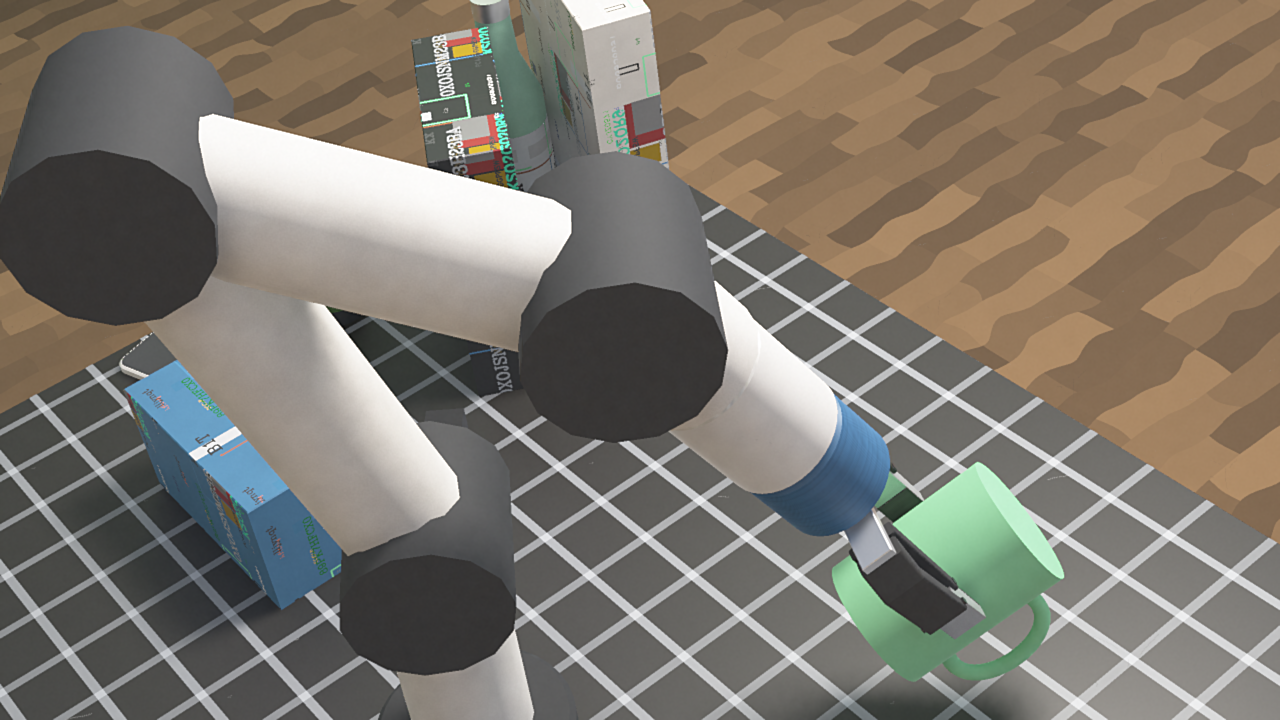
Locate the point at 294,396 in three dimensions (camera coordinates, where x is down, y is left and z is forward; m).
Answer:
(0.018, 0.173, 0.917)

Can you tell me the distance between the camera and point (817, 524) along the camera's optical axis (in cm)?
99.5

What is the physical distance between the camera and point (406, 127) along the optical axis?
10.582 feet

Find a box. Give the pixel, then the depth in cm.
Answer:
(230, 487), 124.0 cm

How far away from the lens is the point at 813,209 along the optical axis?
2.915 meters

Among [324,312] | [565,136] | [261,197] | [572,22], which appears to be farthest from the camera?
[565,136]

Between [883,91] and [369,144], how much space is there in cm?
89.6

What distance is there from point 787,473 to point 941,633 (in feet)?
0.595

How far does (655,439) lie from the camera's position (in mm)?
1374

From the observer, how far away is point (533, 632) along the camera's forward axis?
1244mm

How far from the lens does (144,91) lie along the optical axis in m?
0.836

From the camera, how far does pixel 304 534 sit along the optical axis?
126.4 cm

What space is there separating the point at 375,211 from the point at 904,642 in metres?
0.427

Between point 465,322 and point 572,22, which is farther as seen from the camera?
point 572,22

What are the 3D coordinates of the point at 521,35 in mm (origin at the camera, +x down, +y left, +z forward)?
(-606, 221, 3421)

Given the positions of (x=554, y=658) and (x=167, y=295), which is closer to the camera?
(x=167, y=295)

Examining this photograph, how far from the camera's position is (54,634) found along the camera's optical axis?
129.0cm

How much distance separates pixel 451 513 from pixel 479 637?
0.242 ft
